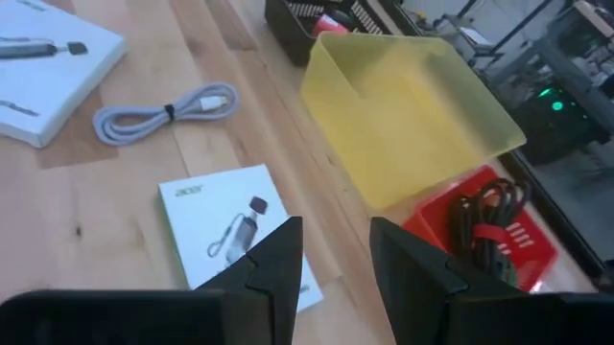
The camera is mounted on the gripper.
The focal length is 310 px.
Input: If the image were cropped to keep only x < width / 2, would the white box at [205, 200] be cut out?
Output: no
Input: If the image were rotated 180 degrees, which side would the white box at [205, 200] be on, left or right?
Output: right
